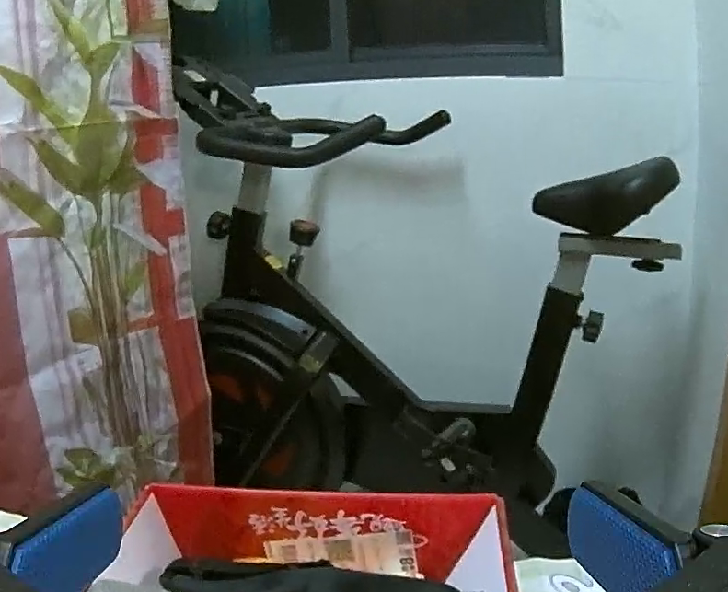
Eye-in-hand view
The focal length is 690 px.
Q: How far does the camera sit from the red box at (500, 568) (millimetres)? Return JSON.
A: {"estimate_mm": 467}
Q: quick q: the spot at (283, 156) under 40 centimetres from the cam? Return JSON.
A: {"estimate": false}
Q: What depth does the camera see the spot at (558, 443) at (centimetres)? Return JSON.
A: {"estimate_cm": 146.4}
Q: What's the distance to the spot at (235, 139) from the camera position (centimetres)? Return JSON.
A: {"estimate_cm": 101.0}
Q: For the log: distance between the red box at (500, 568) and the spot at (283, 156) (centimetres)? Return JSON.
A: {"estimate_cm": 67.6}
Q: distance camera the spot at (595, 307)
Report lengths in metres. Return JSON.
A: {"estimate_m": 1.366}
